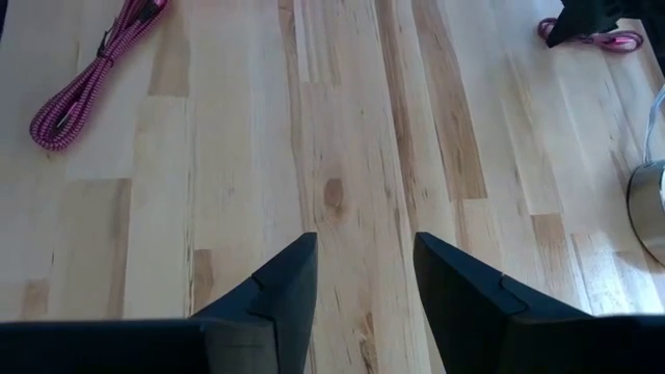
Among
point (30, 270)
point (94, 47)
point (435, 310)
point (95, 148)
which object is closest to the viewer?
point (435, 310)

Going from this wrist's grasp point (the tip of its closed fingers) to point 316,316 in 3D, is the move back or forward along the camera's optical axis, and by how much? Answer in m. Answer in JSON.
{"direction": "forward", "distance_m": 0.149}

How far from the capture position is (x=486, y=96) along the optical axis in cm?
36.3

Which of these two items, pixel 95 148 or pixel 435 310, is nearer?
pixel 435 310

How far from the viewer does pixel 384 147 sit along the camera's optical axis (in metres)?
0.31

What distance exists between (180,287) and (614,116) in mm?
500

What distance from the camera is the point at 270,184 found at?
27.8 cm

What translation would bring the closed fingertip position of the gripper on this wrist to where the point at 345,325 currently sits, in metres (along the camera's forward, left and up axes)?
(0.152, 0.006, -0.089)

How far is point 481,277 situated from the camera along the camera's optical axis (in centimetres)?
7.3

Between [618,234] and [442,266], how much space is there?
384 mm

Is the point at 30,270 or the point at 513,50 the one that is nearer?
the point at 30,270

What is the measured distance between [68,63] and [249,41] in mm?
145

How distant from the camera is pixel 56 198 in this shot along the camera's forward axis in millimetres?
235

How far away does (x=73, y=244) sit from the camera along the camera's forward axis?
9.08 inches

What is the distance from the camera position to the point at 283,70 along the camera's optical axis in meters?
0.31

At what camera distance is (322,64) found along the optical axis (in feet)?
1.06

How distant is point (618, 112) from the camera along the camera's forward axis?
0.41 metres

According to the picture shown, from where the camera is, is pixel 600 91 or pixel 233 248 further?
pixel 600 91

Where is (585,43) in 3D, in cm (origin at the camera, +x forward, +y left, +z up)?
(43.0, -31.6, 18.5)

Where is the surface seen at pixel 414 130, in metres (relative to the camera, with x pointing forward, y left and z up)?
(0.328, -0.072, 0.055)

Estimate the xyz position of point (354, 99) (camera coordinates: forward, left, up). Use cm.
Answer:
(32.1, -1.5, 8.3)

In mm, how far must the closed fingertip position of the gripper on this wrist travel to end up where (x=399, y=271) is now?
187

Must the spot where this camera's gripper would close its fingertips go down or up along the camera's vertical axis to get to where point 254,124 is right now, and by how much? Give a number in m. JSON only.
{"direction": "up", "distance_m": 0.072}

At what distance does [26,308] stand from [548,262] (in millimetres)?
416

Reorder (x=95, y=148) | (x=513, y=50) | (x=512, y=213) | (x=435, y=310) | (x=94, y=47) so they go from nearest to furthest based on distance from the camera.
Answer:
(x=435, y=310) → (x=95, y=148) → (x=94, y=47) → (x=512, y=213) → (x=513, y=50)

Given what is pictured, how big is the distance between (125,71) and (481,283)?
31.1 centimetres

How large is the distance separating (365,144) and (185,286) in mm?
186
